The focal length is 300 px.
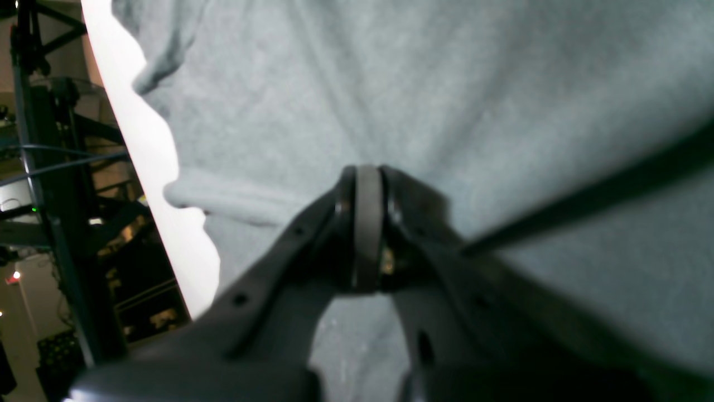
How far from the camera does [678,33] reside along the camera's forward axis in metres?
0.069

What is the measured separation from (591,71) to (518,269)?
0.212 ft

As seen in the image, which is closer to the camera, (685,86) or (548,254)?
(685,86)

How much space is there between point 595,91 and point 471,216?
5.1cm

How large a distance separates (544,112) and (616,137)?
0.020m

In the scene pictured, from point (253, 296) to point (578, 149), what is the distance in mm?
94

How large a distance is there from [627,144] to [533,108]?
0.027 metres

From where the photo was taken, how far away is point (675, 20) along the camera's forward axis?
0.225ft

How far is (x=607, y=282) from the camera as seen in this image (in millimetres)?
89

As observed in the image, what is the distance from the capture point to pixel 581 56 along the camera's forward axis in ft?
0.273

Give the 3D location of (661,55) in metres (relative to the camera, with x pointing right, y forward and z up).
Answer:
(0.072, 0.072, 0.036)

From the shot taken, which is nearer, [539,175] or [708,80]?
[708,80]

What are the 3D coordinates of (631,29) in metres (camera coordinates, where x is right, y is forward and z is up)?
(0.068, 0.075, 0.044)

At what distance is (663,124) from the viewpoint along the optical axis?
2.86 inches

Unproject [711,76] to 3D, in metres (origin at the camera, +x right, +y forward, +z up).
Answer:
(0.078, 0.066, 0.029)

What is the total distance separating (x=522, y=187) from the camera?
9.7 cm

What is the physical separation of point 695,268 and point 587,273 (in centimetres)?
2.4

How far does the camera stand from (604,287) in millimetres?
90

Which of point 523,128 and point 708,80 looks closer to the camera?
point 708,80

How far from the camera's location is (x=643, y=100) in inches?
2.95

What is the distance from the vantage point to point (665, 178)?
2.96 inches
